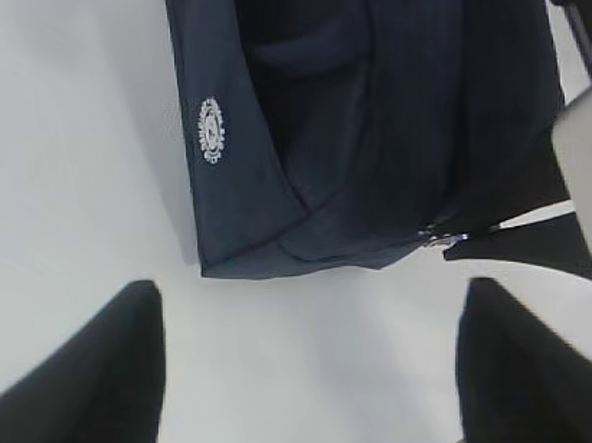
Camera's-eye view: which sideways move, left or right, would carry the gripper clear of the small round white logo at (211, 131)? Right.
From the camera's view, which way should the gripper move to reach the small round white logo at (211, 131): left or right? Left.
